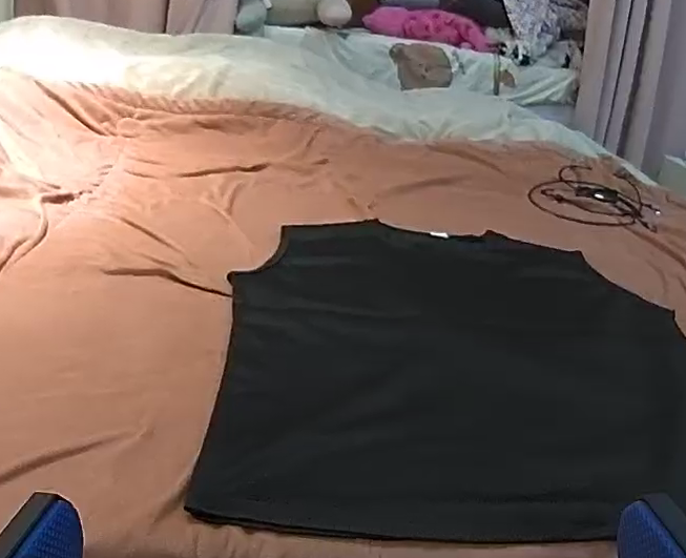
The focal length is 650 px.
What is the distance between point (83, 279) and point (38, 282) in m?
0.05

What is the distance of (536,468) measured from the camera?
43.9cm

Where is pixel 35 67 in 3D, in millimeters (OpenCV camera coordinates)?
(-642, -448, 1197)

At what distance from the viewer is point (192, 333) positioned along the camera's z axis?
0.58 meters

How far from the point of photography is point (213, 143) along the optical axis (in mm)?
1182

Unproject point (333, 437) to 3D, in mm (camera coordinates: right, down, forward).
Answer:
(-7, 113, 454)

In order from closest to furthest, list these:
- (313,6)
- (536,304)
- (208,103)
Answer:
(536,304) → (208,103) → (313,6)

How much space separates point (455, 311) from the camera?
0.67m

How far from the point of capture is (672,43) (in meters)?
1.82

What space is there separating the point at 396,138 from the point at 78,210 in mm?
732

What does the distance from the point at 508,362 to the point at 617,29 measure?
65.02 inches

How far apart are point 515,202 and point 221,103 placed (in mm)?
603

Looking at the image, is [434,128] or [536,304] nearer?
[536,304]

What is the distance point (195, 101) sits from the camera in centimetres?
124.6

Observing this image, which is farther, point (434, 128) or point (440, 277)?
point (434, 128)

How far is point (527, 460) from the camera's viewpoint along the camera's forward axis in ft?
1.46

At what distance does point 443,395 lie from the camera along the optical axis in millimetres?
518

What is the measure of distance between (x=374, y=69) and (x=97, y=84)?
924 mm

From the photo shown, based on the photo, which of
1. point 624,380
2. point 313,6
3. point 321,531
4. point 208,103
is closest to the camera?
point 321,531

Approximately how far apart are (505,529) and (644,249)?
0.74m

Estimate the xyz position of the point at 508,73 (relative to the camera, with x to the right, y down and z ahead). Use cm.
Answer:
(52.9, -66.1, 195.2)

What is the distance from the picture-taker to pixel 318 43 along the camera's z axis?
185.8 centimetres

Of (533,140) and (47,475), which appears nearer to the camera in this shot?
(47,475)
